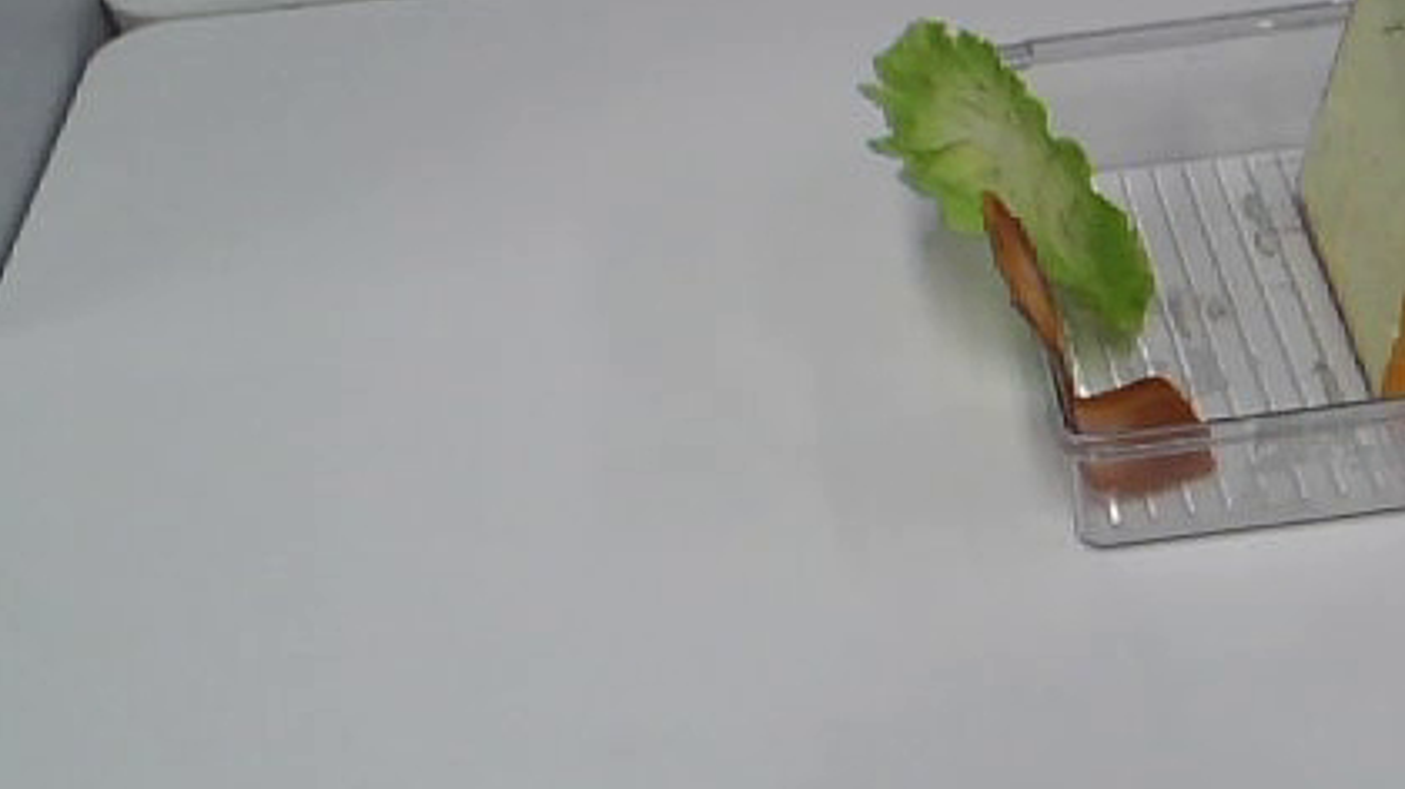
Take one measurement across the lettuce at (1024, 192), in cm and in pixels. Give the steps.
Actual size ≈ 11.3 cm
Opposite edges: (886, 48), (1143, 316)
Size in the image = √((1143 - 886)² + (316 - 48)²) = 371 px
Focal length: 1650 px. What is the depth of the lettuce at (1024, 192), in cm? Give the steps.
Distance from the camera = focal length · actual size / size in the image = 1650 · 11.3 / 371 = 50.3 cm
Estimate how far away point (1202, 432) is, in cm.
43.4
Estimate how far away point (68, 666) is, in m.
0.46
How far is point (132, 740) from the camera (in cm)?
44.5
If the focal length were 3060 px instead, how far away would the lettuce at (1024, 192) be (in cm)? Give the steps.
Distance from the camera = focal length · actual size / size in the image = 3060 · 11.3 / 371 = 93.2 cm
